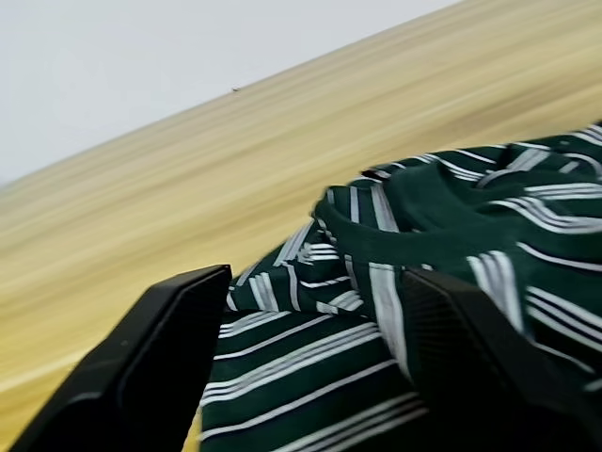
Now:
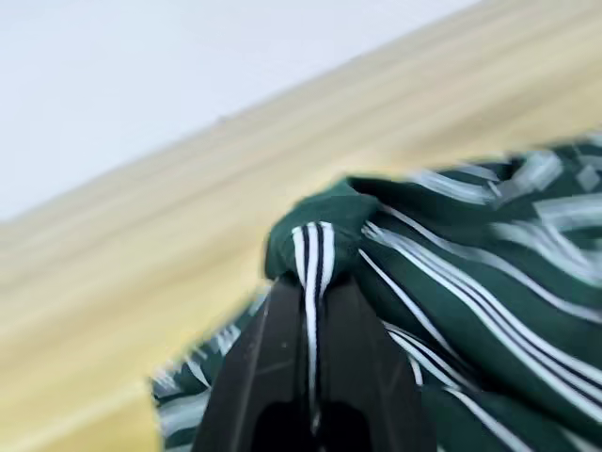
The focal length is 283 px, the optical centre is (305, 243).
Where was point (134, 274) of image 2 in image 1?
[158, 230]
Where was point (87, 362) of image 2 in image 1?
[123, 299]
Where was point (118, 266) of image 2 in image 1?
[140, 222]
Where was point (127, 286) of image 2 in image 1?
[152, 240]
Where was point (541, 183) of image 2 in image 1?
[527, 164]
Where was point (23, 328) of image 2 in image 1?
[55, 273]
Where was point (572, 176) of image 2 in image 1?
[554, 160]
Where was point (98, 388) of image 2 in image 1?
hidden
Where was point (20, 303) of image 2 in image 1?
[47, 252]
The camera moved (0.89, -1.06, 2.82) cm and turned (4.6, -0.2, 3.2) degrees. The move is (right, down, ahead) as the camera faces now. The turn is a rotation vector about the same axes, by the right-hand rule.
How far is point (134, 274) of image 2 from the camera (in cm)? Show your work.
Match in image 1: (158, 230)
Lens distortion: small
Without the rotation = (158, 230) rotated by (-4.6, 0.2, -3.2) degrees = (159, 261)
Parallax in x = 159 - 134 = 25 px
Pixels from centre = 159 - 305 = -146 px
Depth = (focal length * move right - pixels from centre * move ahead) / parallax = (283 * 0.89 - (-146) * 2.82) / 25 = (251.87 - (-411.72)) / 25 = 663.59 / 25 = 26.5 cm
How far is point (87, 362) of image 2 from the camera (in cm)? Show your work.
Match in image 1: (123, 299)
Lens distortion: small
Without the rotation = (123, 299) rotated by (-4.6, 0.2, -3.2) degrees = (125, 333)
Parallax in x = 125 - 87 = 38 px
Pixels from centre = 125 - 305 = -180 px
Depth = (focal length * move right - pixels from centre * move ahead) / parallax = (283 * 0.89 - (-180) * 2.82) / 38 = (251.87 - (-507.6)) / 38 = 759.47 / 38 = 20.0 cm
